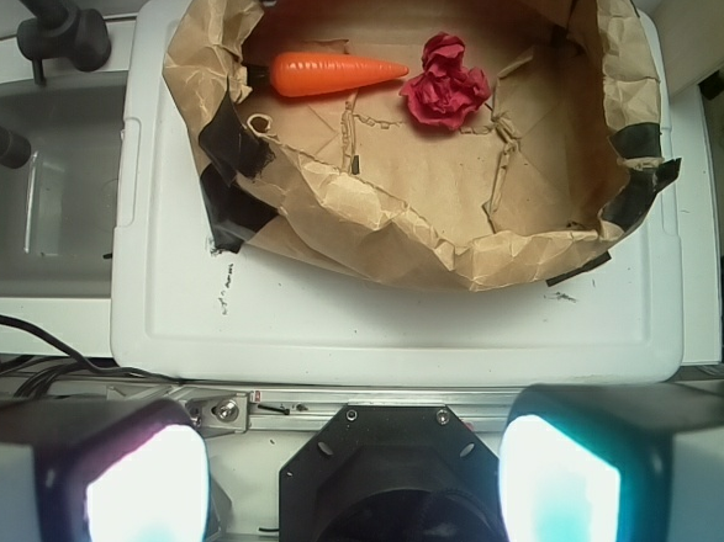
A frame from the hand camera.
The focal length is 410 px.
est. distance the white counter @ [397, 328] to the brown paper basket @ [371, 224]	4.4 inches.
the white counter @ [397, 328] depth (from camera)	10.8 inches.
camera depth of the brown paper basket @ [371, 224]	7.1 inches.
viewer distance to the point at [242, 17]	7.9 inches.
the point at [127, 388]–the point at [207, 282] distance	3.7 inches.
